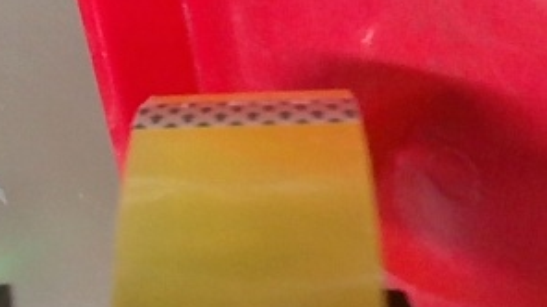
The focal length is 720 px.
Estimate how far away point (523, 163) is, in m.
0.171
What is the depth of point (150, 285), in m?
0.139
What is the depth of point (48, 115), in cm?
40.1
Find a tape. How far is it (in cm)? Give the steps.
Pixel: (250, 294)
Edge pixels: (113, 293), (385, 293)
Apparent span = 385 − 113 = 272 px
Actual span ≈ 5.2 cm
Distance = focal length × actual span / apparent span = 720 × 5.2 / 272 = 13.8 cm
